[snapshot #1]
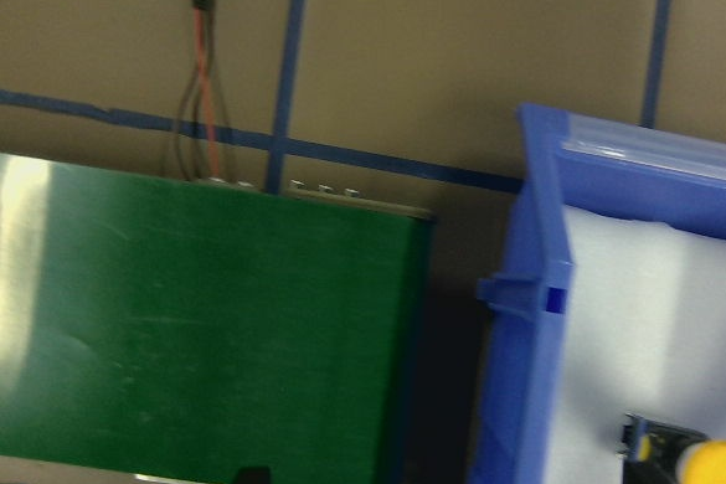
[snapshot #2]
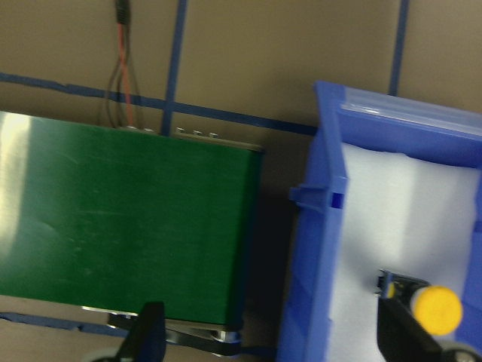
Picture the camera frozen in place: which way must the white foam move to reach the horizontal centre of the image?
left

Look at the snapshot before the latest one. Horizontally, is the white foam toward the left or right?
right

